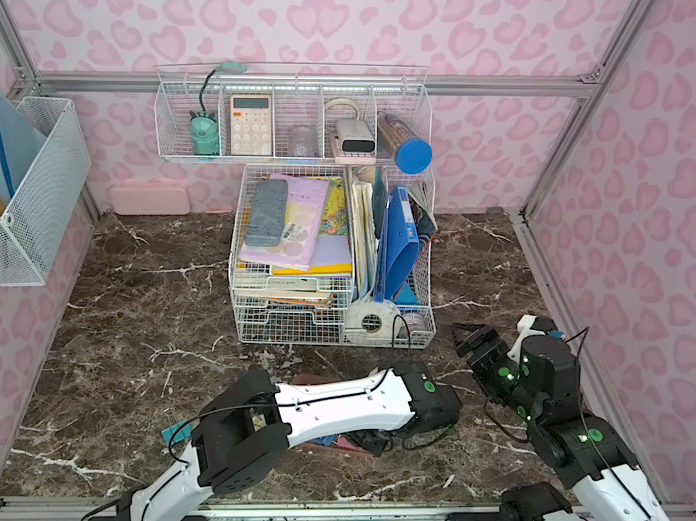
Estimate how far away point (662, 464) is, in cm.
84.2
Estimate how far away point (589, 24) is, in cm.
89.5
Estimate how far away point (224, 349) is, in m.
0.98
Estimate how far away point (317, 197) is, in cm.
94.7
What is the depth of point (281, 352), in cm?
97.2
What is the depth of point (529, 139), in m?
1.10
